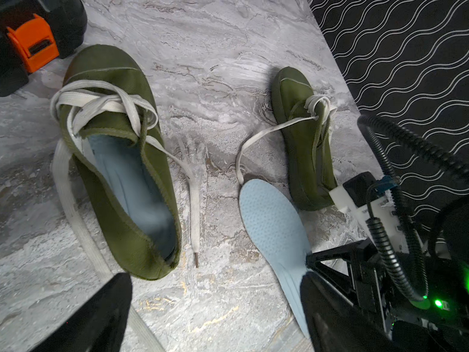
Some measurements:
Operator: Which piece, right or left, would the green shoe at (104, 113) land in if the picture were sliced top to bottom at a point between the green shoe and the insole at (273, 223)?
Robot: left
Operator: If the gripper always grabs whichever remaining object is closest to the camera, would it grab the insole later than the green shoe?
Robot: yes
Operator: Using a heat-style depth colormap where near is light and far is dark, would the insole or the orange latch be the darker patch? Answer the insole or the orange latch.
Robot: the insole
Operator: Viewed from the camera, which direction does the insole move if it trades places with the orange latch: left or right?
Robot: left
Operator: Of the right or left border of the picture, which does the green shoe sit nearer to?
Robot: left
